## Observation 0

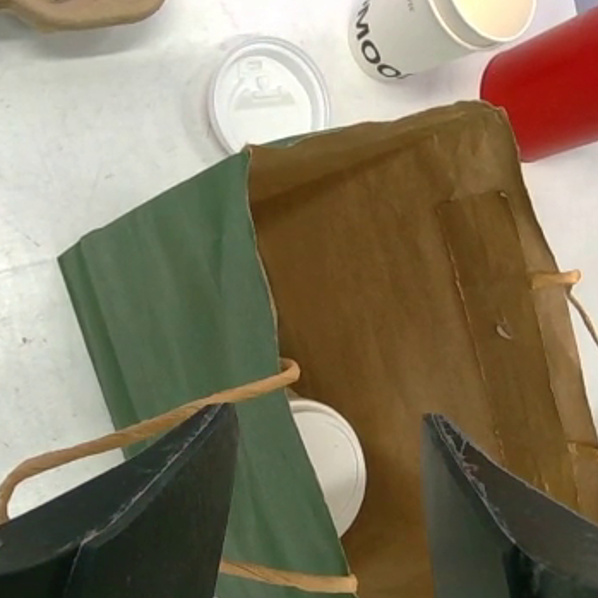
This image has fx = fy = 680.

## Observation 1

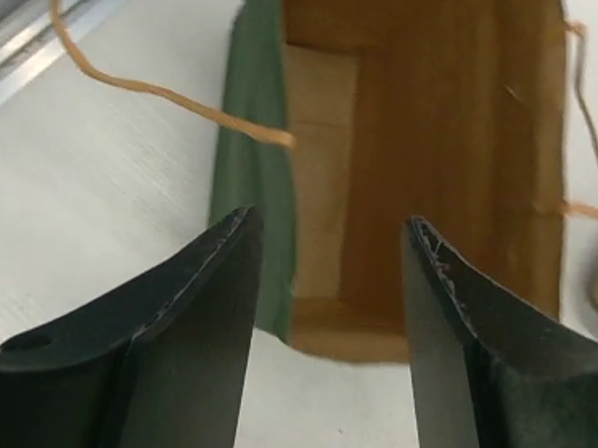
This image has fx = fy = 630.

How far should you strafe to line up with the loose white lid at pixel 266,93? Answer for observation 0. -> 0.059 m to the left
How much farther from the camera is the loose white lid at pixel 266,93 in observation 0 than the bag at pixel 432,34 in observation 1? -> 0.093 m
